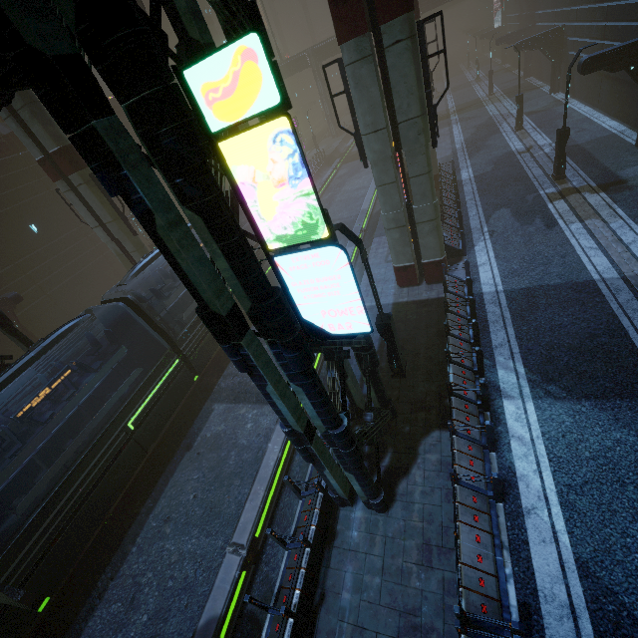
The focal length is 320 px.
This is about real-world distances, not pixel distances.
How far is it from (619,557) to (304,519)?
632 cm

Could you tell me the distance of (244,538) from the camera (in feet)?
29.3

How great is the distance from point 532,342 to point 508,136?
75.3 ft

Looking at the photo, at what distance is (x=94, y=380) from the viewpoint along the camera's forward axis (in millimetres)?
10961

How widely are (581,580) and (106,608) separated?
40.6ft

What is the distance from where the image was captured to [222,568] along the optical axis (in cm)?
854

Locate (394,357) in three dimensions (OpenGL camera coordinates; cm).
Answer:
(243, -124, -1029)

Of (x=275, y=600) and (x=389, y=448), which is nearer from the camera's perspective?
(x=275, y=600)

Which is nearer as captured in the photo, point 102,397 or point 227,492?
point 227,492

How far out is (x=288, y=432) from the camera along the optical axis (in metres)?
6.24

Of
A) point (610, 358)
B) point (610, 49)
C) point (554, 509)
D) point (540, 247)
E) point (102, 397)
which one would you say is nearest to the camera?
point (554, 509)

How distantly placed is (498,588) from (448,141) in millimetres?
33378

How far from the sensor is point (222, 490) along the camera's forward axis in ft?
36.7

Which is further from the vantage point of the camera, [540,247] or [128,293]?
[128,293]

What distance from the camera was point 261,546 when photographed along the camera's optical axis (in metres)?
9.20

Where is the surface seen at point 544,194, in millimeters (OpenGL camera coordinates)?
(11812, 6492, -16688)

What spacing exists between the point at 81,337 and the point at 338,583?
25.2 m

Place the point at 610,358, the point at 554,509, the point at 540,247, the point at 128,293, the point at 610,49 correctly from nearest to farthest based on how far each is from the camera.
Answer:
the point at 554,509 → the point at 610,358 → the point at 540,247 → the point at 610,49 → the point at 128,293

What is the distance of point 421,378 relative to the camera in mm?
10578

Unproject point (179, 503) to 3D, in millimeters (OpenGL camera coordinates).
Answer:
(-4955, -6589, -11367)

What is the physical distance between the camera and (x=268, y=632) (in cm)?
677

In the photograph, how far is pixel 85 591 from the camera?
1012 centimetres

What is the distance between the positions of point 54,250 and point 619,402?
34.5 metres
